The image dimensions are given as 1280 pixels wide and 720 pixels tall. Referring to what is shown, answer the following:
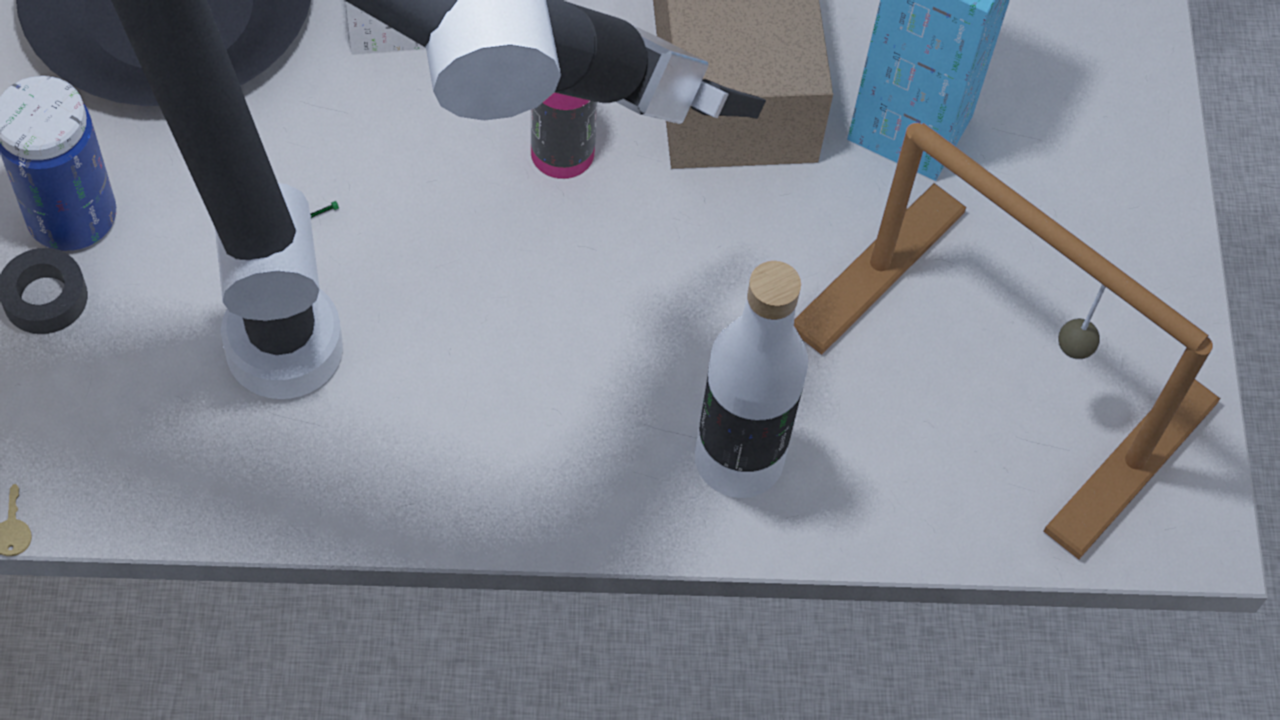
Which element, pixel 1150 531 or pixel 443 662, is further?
pixel 443 662

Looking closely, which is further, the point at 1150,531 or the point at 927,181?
the point at 927,181

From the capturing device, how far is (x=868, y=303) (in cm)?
152.2

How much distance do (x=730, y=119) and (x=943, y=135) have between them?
15.0cm

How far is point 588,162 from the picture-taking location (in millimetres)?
1568

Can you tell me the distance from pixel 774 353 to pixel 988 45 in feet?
1.056

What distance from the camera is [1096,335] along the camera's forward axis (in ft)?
4.631

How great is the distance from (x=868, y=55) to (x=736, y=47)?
0.092 metres

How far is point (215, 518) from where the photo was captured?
1432 millimetres

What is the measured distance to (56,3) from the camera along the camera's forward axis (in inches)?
63.24

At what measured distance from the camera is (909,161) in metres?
1.412

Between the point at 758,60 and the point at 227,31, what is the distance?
39.6cm

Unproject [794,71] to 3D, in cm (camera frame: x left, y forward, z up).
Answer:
(-10.7, 151.8, 19.9)

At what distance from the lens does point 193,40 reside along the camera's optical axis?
1151 mm

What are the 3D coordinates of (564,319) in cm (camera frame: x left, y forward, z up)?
(5.2, 151.5, 2.8)

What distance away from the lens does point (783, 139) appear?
61.24 inches

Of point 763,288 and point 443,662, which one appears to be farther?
point 443,662
